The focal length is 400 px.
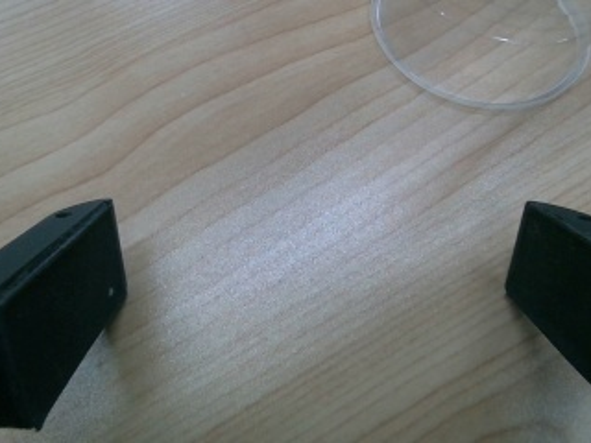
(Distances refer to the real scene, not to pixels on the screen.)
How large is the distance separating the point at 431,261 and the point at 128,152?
8.7cm

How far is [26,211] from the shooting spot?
104 mm

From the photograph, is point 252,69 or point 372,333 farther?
point 252,69

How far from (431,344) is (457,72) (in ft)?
0.273

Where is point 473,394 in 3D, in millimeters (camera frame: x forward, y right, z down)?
(90, 40, 39)

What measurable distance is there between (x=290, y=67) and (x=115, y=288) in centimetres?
8.3

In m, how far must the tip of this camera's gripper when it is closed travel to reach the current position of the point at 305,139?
0.026

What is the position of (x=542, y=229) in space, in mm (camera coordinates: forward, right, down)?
(79, 48, 2)

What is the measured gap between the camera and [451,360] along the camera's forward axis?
0.092 meters

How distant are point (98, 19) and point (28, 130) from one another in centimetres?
4.6

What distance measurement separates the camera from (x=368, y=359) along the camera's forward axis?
92 mm

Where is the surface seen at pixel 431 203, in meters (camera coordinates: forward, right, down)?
(0.107, 0.036, -0.005)

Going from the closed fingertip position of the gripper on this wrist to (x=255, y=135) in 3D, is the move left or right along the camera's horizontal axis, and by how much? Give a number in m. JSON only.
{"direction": "left", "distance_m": 0.020}

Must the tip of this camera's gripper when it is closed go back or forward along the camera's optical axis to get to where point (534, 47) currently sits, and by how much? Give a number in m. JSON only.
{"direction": "forward", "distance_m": 0.018}

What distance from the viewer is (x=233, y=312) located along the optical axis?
0.095 meters

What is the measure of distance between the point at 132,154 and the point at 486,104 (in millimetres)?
105

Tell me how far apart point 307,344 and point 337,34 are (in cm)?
9.7

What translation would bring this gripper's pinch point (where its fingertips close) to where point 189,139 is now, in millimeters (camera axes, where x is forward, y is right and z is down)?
(2, -38, -25)

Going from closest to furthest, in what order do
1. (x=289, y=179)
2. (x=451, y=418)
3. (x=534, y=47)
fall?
(x=451, y=418)
(x=289, y=179)
(x=534, y=47)

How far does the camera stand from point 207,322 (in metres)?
0.094

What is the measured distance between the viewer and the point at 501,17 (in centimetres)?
13.4

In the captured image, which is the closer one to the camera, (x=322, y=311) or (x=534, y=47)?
(x=322, y=311)

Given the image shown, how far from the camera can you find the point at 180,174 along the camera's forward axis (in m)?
0.109

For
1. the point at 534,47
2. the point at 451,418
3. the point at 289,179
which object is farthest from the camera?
the point at 534,47

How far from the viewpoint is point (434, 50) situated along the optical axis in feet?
0.420

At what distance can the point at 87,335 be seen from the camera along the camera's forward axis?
73 mm
